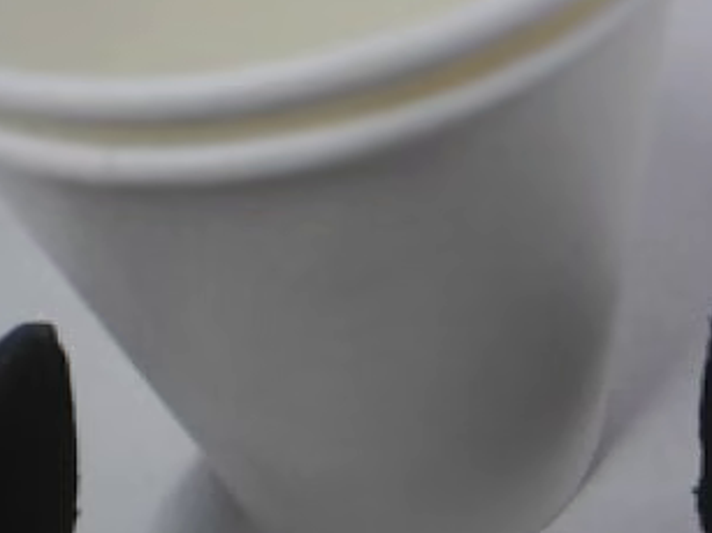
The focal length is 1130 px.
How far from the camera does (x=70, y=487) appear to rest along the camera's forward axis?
0.123m

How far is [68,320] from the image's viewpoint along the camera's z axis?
174 millimetres

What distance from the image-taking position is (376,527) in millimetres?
124

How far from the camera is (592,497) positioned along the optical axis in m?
0.140

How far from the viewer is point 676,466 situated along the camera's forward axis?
0.141 m

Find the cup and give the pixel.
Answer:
(325, 174)

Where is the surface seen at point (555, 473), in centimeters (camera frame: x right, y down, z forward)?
(2.2, 2.3, 12.9)

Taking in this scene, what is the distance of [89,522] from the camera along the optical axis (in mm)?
152

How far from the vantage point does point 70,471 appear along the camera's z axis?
0.403 ft

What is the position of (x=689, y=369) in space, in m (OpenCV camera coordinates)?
(0.044, 0.013, 0.149)

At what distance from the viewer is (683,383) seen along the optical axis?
0.148 m
